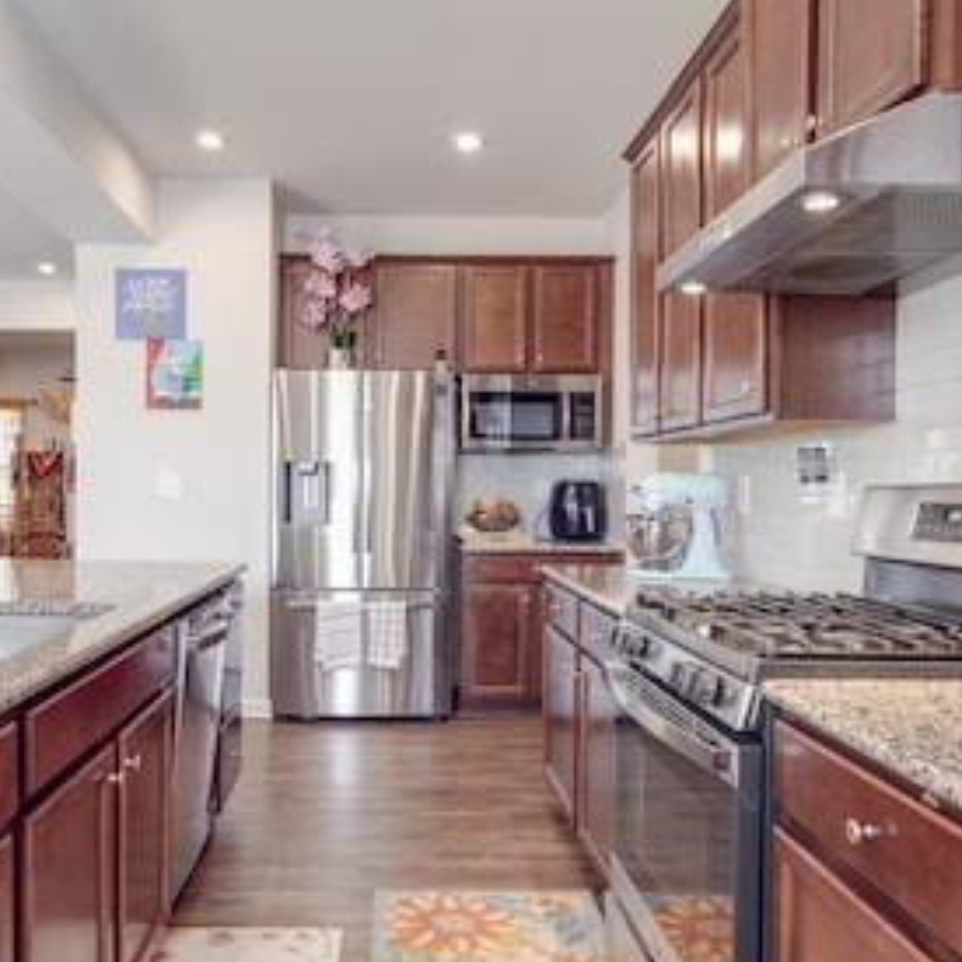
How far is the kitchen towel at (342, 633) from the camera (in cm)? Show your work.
Opposite edges: (338, 597), (338, 669)
Actual size ≈ 34.1 cm
Size in pixels = 669 - 597 = 72 px
Focal length ≈ 920 px
Depth = focal length · actual size / size in pixels = 920 · 34.1 / 72 = 435.7 cm
